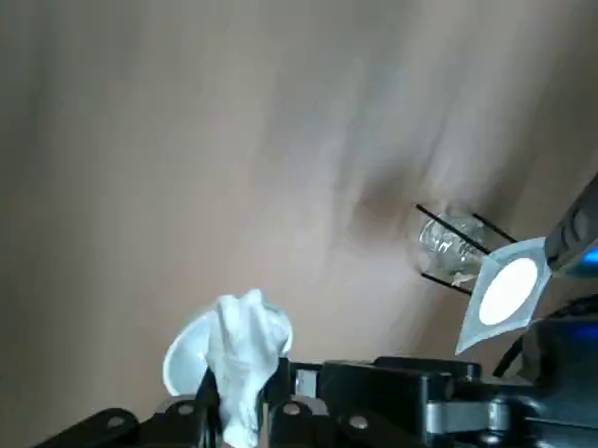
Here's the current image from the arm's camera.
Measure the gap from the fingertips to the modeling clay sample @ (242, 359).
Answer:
Approx. 2.6 cm.
